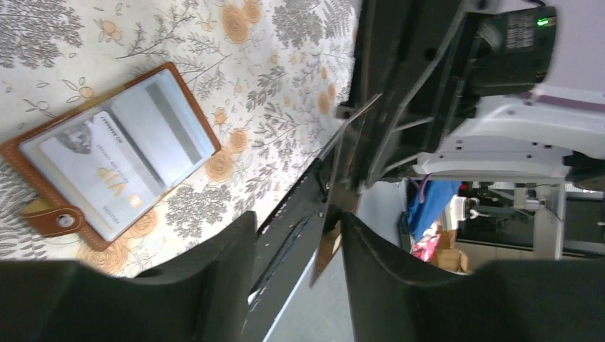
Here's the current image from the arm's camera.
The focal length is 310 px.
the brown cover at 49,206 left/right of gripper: Left
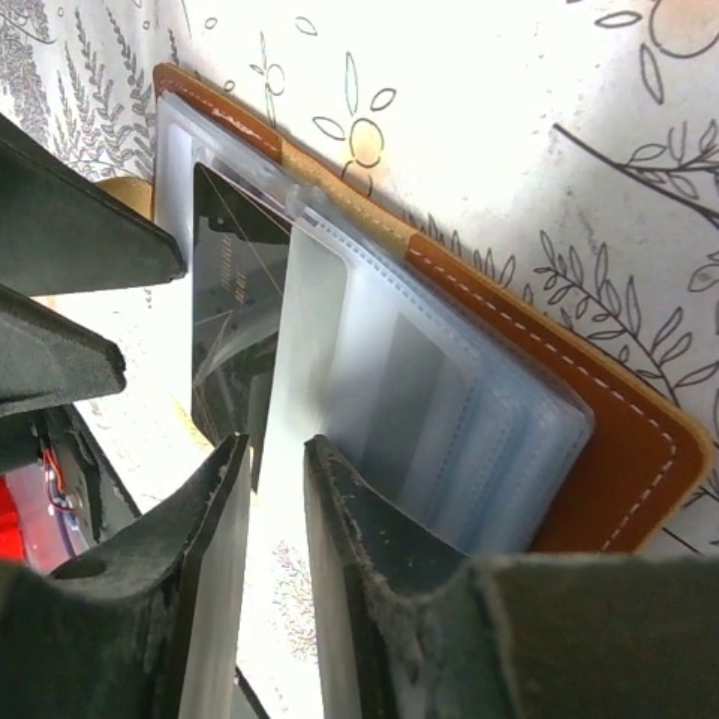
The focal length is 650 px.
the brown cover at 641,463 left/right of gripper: Right
